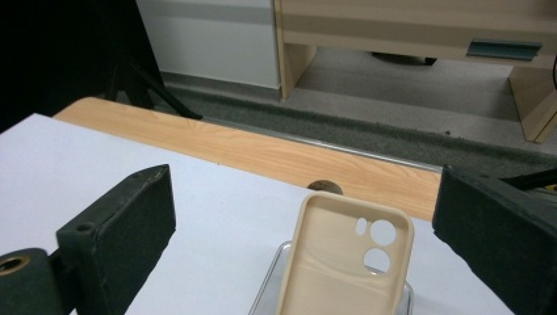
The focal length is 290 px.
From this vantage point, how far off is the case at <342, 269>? Around 0.7 feet
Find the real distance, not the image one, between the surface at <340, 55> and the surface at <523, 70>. Around 3.3 feet
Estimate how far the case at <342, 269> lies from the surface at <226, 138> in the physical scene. Around 1.0 feet
